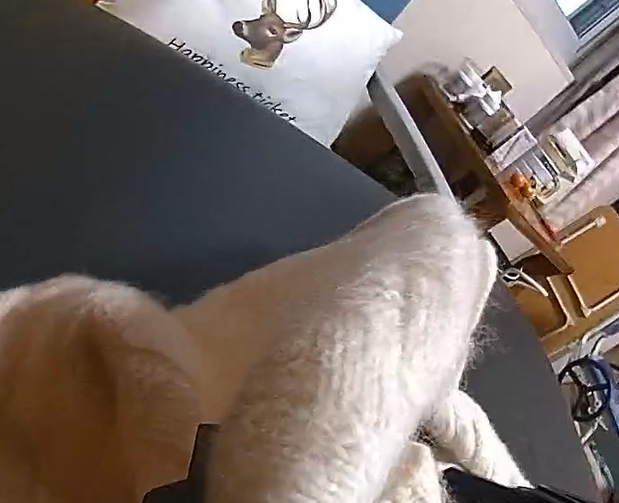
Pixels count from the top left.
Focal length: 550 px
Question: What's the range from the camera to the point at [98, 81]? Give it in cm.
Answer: Roughly 34.4 cm.

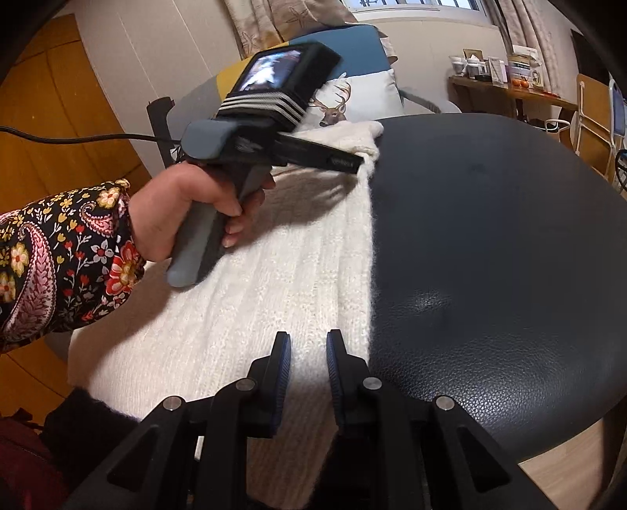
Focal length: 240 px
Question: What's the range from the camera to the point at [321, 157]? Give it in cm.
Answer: Roughly 15.3 cm.

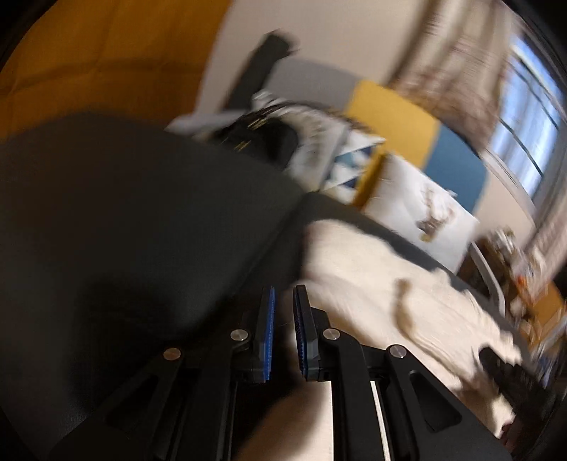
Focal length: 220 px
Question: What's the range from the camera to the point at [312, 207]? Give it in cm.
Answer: Roughly 33.2 cm.

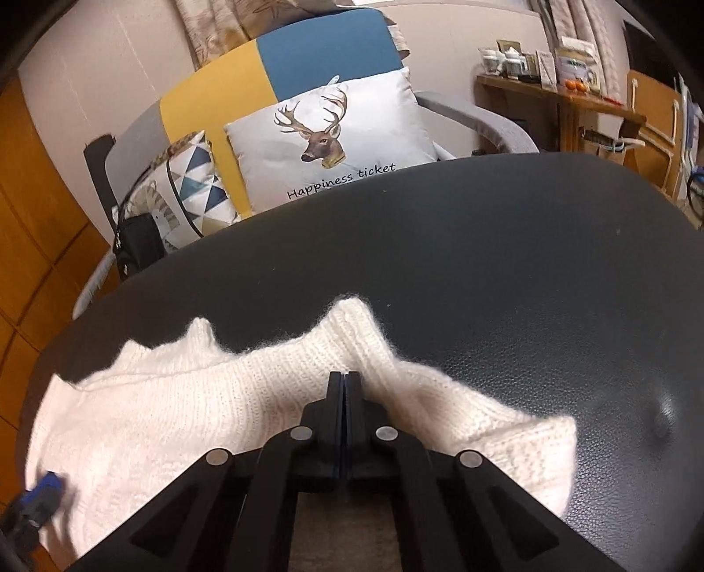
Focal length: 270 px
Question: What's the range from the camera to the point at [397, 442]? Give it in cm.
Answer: Roughly 6.6 cm.

